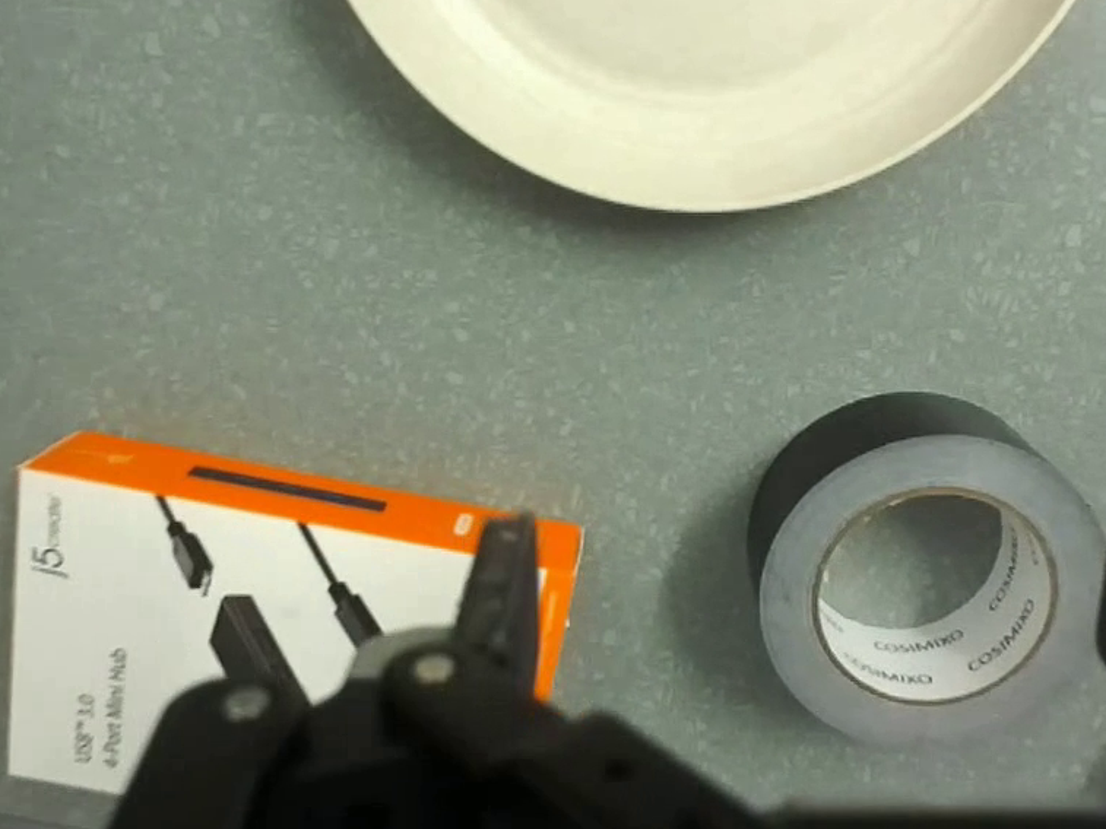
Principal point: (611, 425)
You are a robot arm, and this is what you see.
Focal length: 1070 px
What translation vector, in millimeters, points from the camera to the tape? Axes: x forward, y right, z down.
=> (389, 108, 95)
